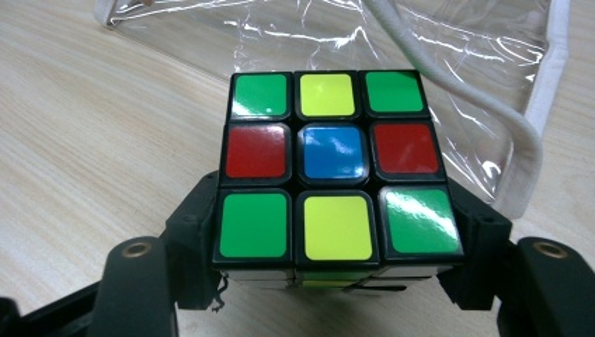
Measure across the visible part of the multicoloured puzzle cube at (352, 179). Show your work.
True size ≈ 4.8 cm
Endpoints: (219, 179), (446, 179)
Apparent size = 446 − 219 = 227 px
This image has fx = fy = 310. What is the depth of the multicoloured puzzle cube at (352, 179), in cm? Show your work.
Distance from the camera = focal length × true size ÷ apparent size = 310 × 4.8 ÷ 227 = 6.6 cm
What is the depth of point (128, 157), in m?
0.15
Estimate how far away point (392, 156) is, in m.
0.07
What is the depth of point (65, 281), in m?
0.12
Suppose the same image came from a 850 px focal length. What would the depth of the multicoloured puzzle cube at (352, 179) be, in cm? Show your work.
Distance from the camera = focal length × true size ÷ apparent size = 850 × 4.8 ÷ 227 = 18.0 cm
